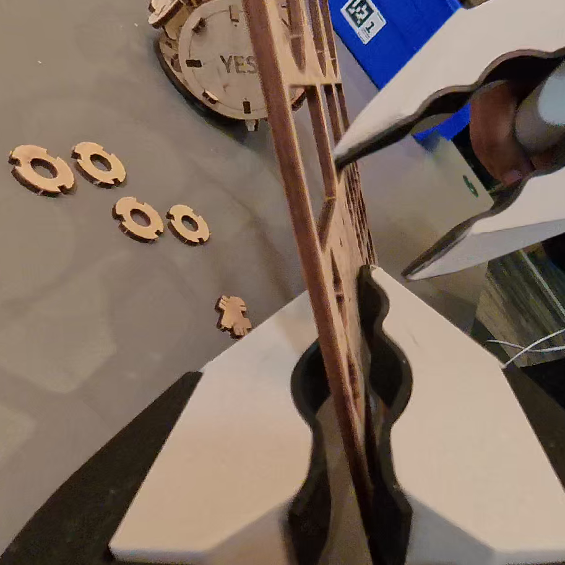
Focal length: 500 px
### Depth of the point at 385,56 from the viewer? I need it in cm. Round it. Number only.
52

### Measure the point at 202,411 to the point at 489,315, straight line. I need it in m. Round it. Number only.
2.94

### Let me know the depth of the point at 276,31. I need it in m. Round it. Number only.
0.07

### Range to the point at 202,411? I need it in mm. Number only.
87

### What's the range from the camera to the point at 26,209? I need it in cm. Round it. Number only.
16

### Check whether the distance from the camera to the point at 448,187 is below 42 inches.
yes

